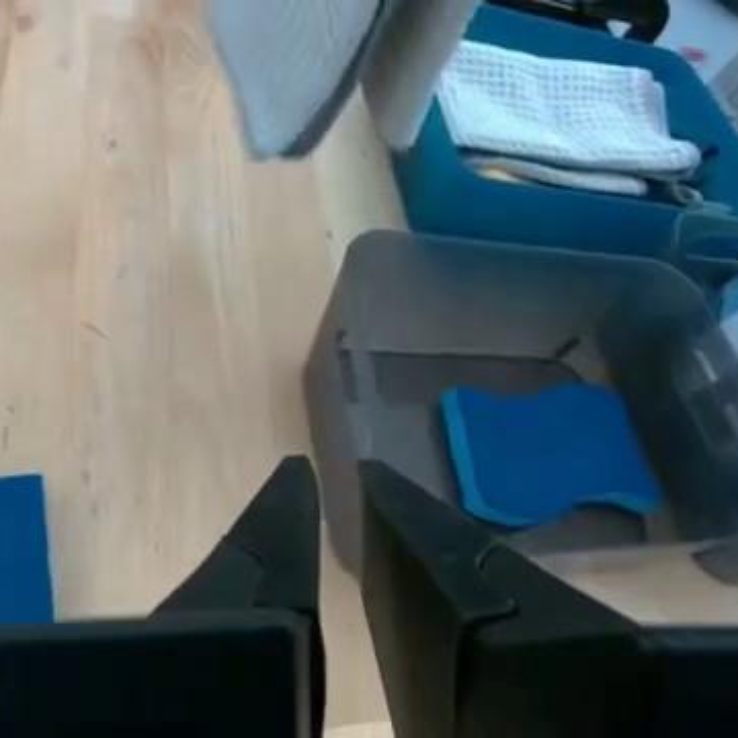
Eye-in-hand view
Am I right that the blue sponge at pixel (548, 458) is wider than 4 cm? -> yes
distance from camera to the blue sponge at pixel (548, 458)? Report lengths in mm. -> 327
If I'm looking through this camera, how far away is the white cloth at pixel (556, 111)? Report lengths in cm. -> 42.7
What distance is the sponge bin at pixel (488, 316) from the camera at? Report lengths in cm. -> 34.5
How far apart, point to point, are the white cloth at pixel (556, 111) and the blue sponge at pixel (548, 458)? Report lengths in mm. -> 239
